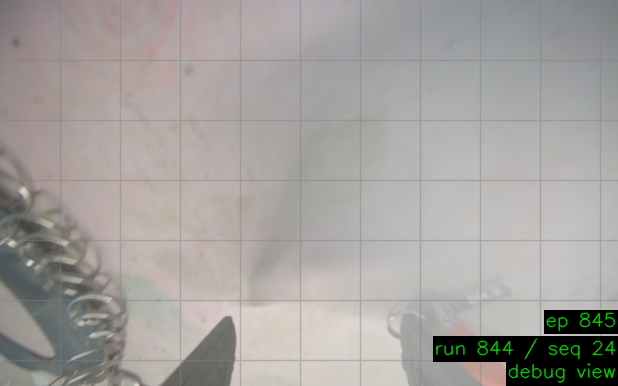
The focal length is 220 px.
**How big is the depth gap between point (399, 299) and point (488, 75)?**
around 1 in

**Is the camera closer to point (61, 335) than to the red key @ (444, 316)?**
no

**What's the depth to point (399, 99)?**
around 3 in

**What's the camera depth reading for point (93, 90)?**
around 4 in

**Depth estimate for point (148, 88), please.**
around 3 in

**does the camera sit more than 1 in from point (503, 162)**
yes

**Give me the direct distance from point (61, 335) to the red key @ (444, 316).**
around 8 in

